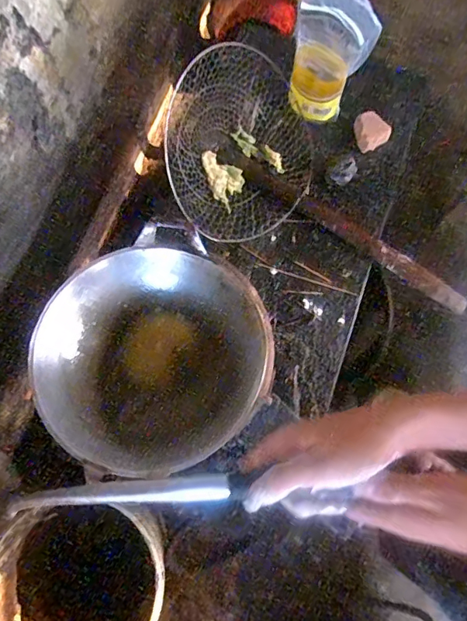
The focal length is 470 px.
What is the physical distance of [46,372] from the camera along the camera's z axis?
60.9 cm

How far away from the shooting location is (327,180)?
89.9 centimetres

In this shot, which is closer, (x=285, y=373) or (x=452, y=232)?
(x=285, y=373)

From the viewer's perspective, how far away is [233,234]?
2.857ft

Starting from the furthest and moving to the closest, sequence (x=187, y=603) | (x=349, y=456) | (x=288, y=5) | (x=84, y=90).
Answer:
(x=288, y=5) > (x=187, y=603) > (x=84, y=90) > (x=349, y=456)

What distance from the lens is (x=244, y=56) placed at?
0.86 meters

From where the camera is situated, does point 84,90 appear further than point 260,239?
Yes

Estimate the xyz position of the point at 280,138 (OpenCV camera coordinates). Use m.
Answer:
(0.094, -0.346, 0.954)

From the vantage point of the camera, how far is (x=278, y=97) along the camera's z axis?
3.084 feet

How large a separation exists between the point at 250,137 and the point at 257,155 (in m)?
0.04

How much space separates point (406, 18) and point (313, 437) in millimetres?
2646

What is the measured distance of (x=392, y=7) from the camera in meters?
2.29

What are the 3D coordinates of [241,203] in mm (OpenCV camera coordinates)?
(15, -202, 889)

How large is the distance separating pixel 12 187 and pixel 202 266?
1.507ft

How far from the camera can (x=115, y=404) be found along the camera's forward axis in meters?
0.63

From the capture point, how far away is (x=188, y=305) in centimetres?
68.7

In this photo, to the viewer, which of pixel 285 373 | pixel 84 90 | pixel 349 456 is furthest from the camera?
pixel 84 90

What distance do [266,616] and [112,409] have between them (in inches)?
35.40

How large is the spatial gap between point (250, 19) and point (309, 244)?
1335 millimetres

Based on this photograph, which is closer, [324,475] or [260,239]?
[324,475]

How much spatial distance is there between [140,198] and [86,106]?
0.45m

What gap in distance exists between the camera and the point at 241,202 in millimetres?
890

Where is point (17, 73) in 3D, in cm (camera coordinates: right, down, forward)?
(-36.6, -40.3, 80.3)
